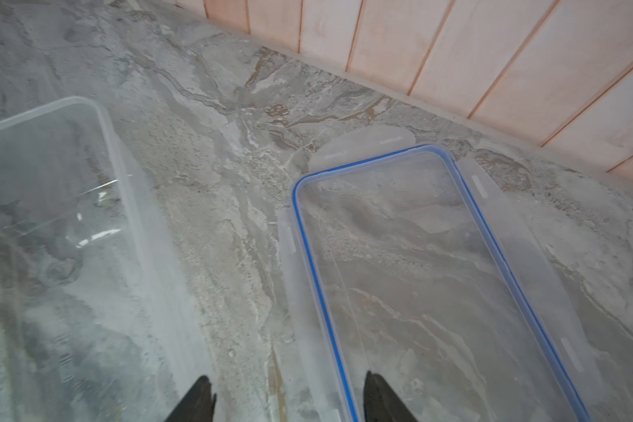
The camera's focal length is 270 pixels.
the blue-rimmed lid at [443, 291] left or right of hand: right
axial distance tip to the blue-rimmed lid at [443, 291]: 11cm
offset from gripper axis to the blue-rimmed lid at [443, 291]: 12cm to the right and 5cm down
